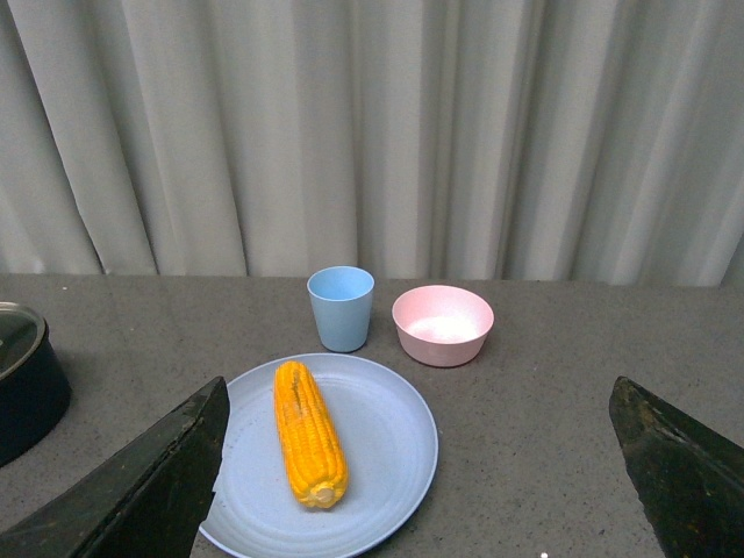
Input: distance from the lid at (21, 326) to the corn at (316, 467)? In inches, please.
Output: ~14.7 inches
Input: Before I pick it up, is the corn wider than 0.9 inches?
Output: yes
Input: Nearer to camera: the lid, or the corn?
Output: the corn
